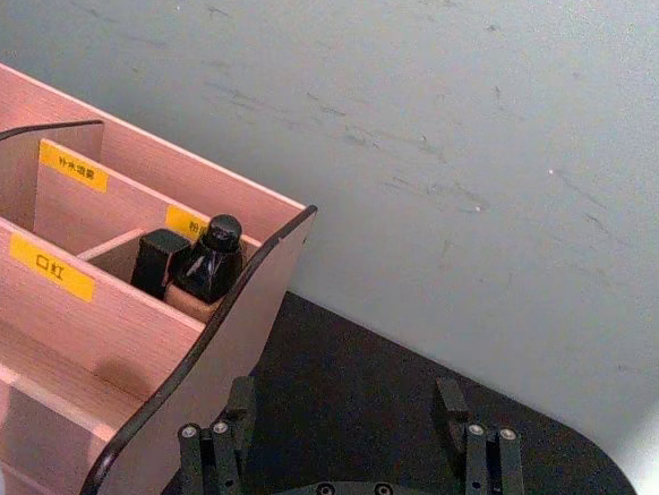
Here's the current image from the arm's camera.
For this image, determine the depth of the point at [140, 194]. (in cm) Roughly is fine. About 26cm from the camera.
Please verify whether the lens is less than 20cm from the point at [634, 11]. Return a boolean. False
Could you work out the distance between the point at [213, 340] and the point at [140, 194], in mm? Straight line: 111mm.
